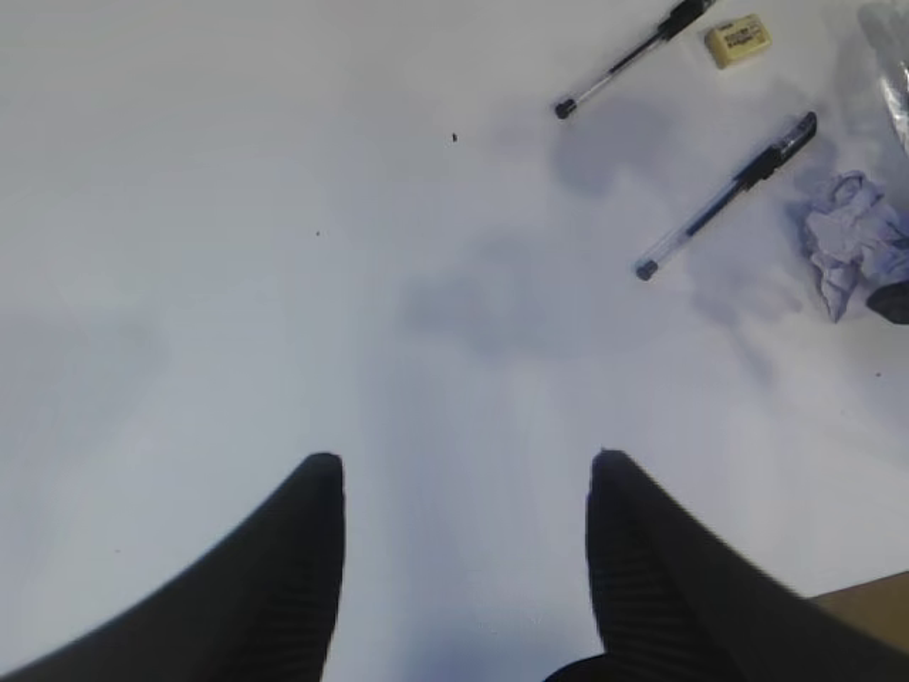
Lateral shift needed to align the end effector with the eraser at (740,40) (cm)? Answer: 16.0 cm right
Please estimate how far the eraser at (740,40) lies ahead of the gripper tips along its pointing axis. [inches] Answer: around 13.2 in
